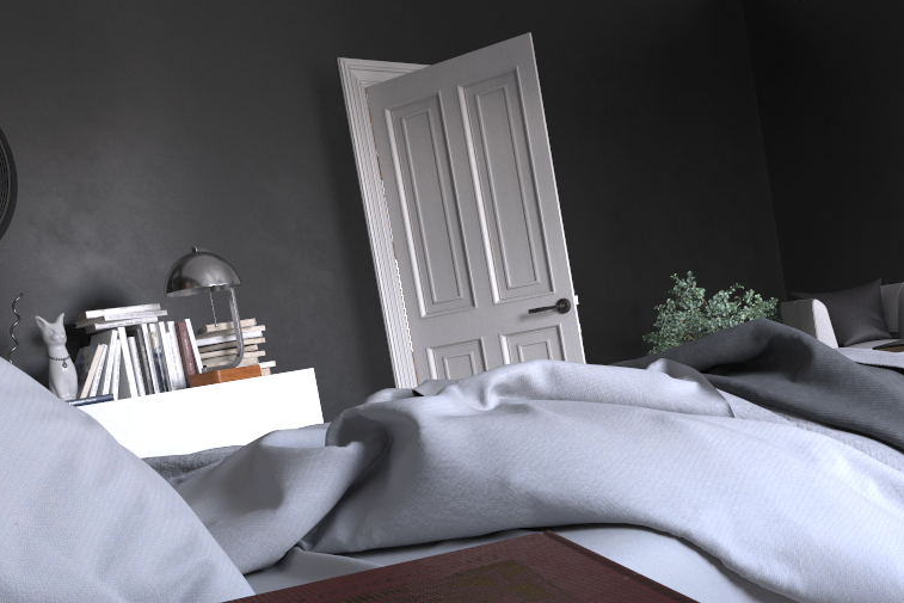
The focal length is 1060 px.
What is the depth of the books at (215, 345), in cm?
493.2
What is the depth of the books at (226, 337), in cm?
493.7
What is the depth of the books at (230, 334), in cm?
494.7
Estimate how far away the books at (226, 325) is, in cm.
491.2
